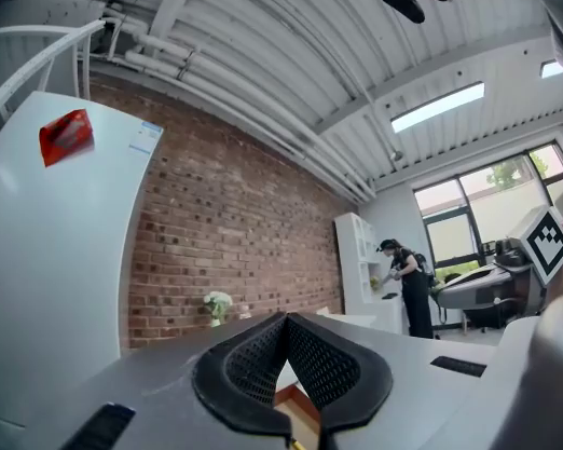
Note to self: check how much farther point [300, 153] is from the camera than point [217, 126]. (in m) Leave out the unit.
Answer:
0.52
Camera distance of point [187, 213]? (in m) Leave out the unit.
Answer:
0.97
What depth would a depth sensor at the camera report for point [186, 278]? (in m) Leave out the unit.
Answer:
0.86
What's the distance from my viewpoint to point [298, 254]? (in m) Leave out the unit.
Answer:
1.58
Give the depth of point [211, 253] relative to the camera. (in m) Leave out the unit.
Answer:
1.02
distance point [186, 278] and point [264, 217]
(in m) Leave out the unit.
Answer:
0.80
